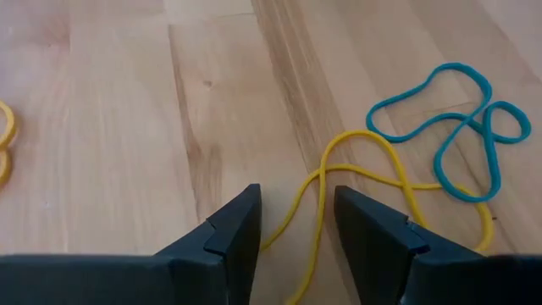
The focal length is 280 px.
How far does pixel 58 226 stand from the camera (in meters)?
0.10

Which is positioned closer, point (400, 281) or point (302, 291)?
point (400, 281)

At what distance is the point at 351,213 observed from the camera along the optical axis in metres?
0.09

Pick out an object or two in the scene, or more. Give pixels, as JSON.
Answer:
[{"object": "yellow rubber band", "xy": [319, 222]}]

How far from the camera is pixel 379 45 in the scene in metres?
0.15

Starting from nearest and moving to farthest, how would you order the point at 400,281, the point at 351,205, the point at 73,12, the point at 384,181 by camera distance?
1. the point at 400,281
2. the point at 351,205
3. the point at 384,181
4. the point at 73,12

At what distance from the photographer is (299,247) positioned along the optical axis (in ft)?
0.34

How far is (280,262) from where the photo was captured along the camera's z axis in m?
0.10

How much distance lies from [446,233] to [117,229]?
128mm

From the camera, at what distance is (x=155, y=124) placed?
117 millimetres

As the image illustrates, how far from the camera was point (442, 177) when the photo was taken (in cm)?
11.7

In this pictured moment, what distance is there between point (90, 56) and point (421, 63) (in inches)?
6.50

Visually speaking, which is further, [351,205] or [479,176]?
[479,176]

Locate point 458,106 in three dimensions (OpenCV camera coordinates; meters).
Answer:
(0.092, -0.024, 0.135)

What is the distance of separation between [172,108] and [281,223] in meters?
0.07

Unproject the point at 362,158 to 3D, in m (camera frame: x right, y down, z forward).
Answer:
(0.039, 0.001, 0.119)

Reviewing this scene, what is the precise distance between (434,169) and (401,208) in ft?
0.08

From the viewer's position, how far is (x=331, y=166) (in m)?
0.12
